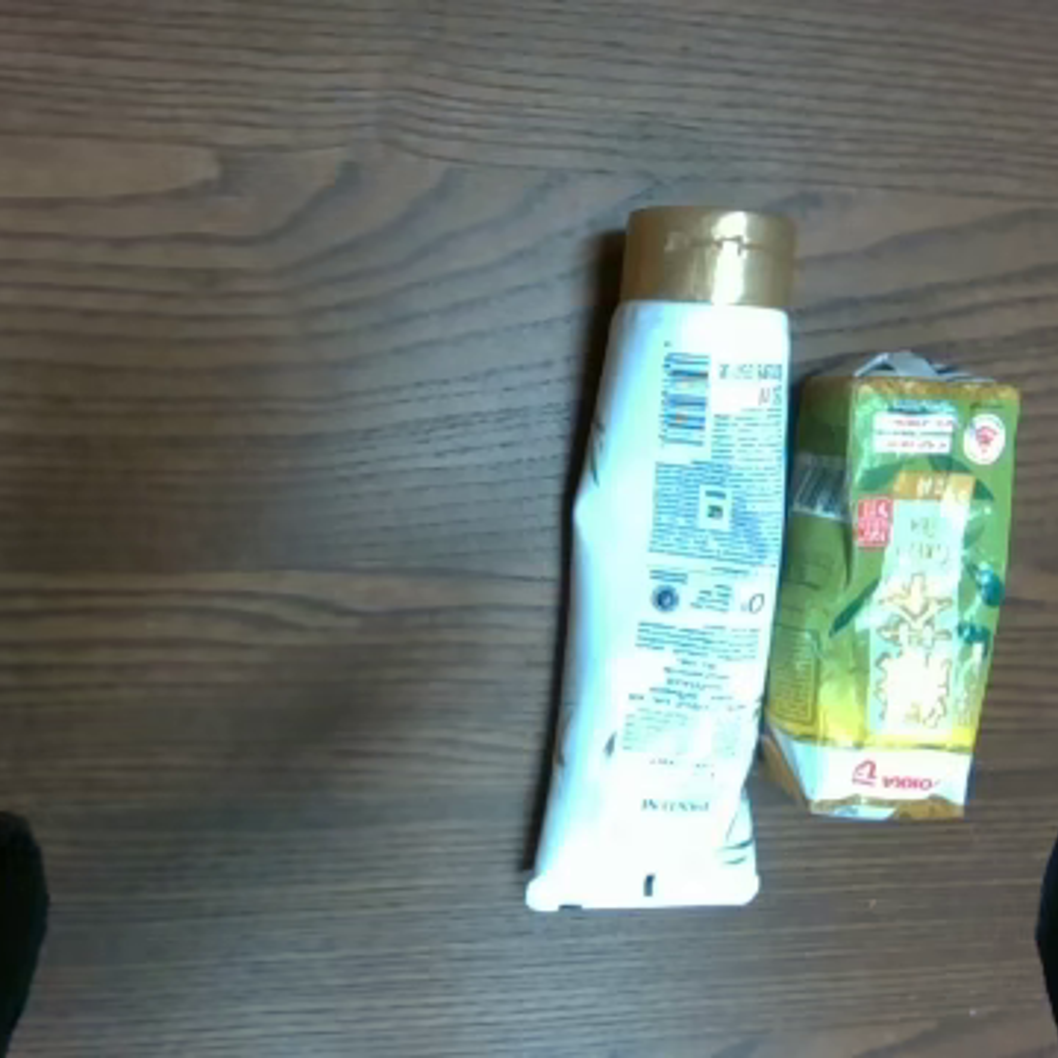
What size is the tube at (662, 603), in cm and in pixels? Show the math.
Actual size: about 20.4 cm
Endpoints: (641, 905), (691, 210)
Apparent size = sqrt((691 - 641)^2 + (905 - 210)^2) = 697 px
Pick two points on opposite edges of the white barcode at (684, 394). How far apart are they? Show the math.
Actual size: about 2.4 cm
Endpoints: (682, 441), (687, 353)
Apparent size = sqrt((687 - 682)^2 + (441 - 353)^2) = 88 px
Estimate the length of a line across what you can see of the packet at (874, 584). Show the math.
Actual size: about 6.2 cm
Endpoints: (782, 574), (1001, 600)
Apparent size = sqrt((1001 - 782)^2 + (600 - 574)^2) = 221 px
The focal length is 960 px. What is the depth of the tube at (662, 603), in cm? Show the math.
Depth = focal length * actual size / apparent size = 960 * 20.4 / 697 = 28.1 cm
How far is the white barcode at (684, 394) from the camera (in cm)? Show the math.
Depth = focal length * actual size / apparent size = 960 * 2.4 / 88 = 26.2 cm
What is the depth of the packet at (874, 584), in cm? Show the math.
Depth = focal length * actual size / apparent size = 960 * 6.2 / 221 = 26.9 cm
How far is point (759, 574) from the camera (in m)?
0.272
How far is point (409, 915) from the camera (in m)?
0.299
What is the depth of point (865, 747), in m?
0.270
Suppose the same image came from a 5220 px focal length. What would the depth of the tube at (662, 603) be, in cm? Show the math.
Depth = focal length * actual size / apparent size = 5220 * 20.4 / 697 = 152.8 cm
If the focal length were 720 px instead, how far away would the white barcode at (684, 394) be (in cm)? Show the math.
Depth = focal length * actual size / apparent size = 720 * 2.4 / 88 = 19.6 cm
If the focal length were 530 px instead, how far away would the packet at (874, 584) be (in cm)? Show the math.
Depth = focal length * actual size / apparent size = 530 * 6.2 / 221 = 14.9 cm
